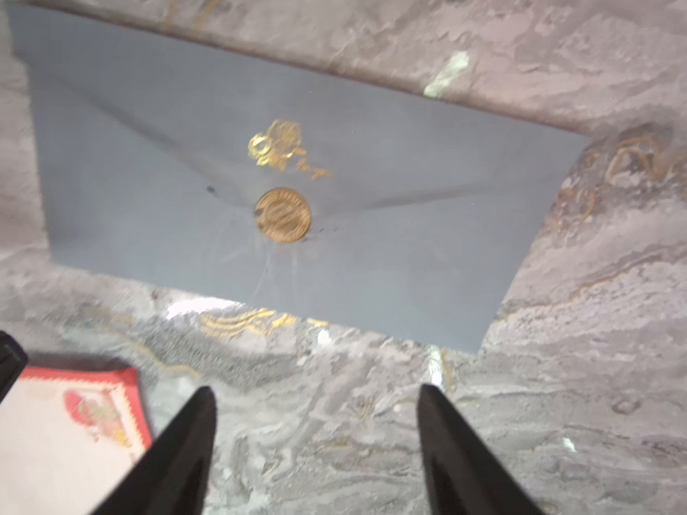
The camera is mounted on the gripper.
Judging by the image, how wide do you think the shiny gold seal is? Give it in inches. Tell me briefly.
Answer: 1.0 in wide.
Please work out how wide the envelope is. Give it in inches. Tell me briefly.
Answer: The envelope: about 4.2 in.
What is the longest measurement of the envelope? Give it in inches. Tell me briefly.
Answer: Around 8.7 in, longest side.
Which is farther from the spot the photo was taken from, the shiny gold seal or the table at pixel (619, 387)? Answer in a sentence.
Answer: The table is further away.
